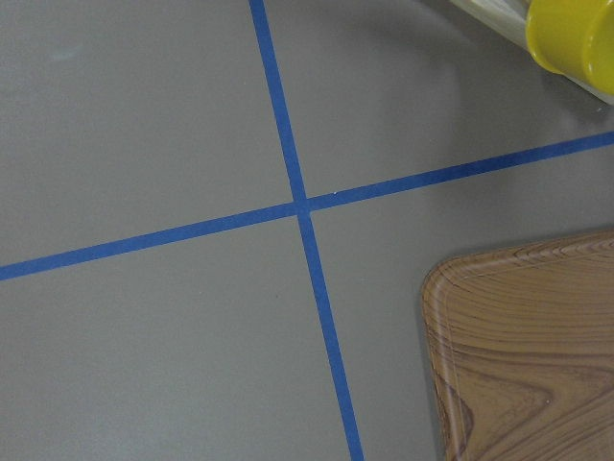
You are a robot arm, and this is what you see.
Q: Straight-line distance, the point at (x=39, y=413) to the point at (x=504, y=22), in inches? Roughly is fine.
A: The 3D distance between the point at (x=39, y=413) and the point at (x=504, y=22) comes to 17 in.
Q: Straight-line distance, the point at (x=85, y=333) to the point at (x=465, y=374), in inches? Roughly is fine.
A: The 3D distance between the point at (x=85, y=333) and the point at (x=465, y=374) comes to 11 in.
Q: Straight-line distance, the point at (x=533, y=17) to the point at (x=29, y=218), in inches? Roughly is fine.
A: The 3D distance between the point at (x=533, y=17) and the point at (x=29, y=218) comes to 15 in.
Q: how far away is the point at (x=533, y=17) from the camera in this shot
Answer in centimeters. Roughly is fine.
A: From the lens, the point at (x=533, y=17) is about 28 cm away.
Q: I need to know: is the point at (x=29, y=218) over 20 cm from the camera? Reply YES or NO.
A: YES
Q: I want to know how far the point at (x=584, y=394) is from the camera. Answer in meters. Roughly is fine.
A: Along the camera's viewing axis, the point at (x=584, y=394) is 0.34 m out.
